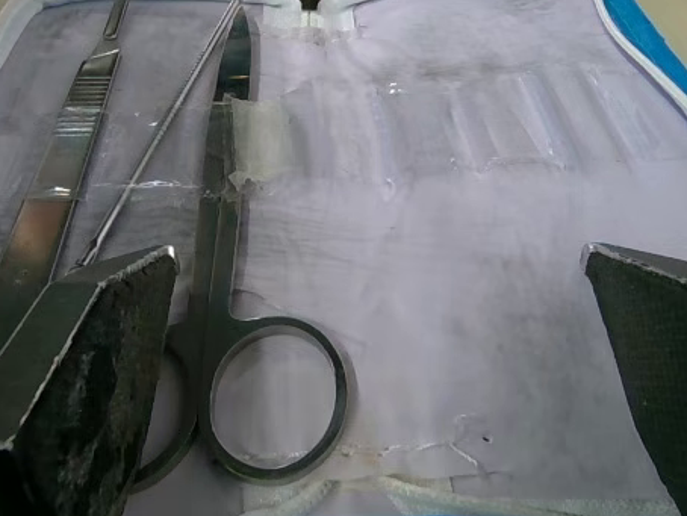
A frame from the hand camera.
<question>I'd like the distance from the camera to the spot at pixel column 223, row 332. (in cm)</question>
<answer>10.1 cm.</answer>
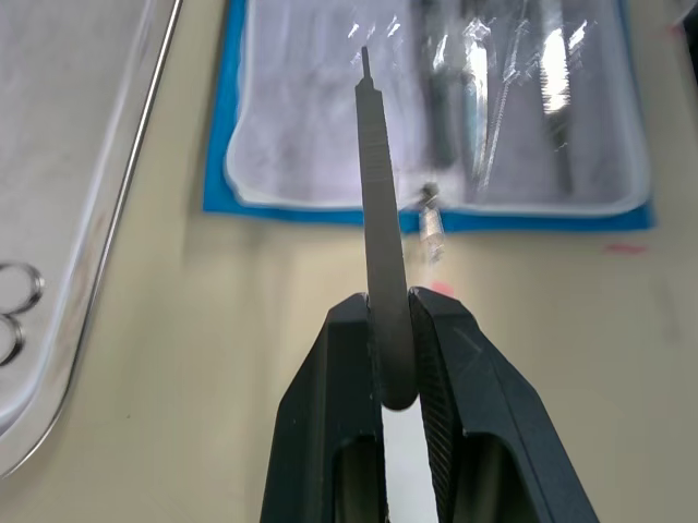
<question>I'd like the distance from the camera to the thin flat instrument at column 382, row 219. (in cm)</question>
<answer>10.3 cm.</answer>
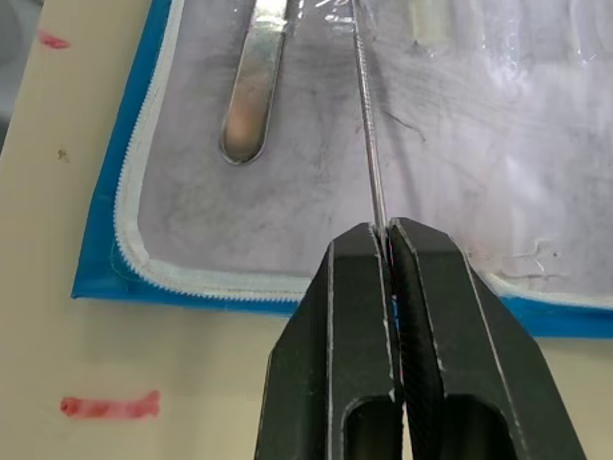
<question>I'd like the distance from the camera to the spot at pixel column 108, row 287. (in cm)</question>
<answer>12.1 cm.</answer>
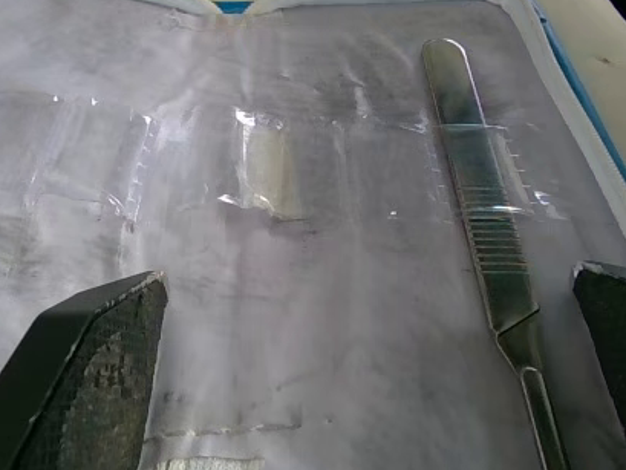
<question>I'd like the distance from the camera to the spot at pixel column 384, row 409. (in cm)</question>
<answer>8.7 cm.</answer>
